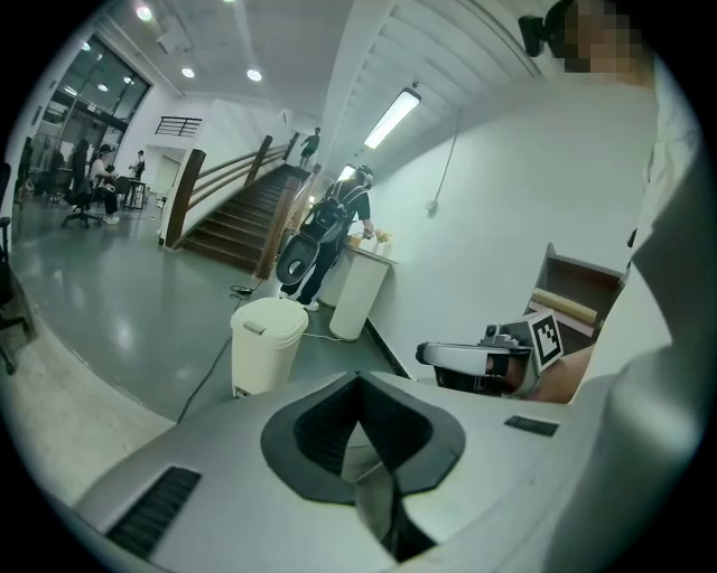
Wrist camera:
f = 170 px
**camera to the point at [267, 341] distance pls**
0.45m

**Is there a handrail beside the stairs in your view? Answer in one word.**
Yes

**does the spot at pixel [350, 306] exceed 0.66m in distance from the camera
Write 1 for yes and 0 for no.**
1

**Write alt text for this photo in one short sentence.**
A fisheye view of a bright indoor space with a wooden staircase, a pale lidded bin and several people in the background.

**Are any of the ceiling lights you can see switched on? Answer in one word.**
Yes

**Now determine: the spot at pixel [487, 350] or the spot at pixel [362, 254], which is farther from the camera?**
The spot at pixel [362, 254]

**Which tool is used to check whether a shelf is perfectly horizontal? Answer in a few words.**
A spirit level

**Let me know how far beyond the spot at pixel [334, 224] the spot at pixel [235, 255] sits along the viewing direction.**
0.56m

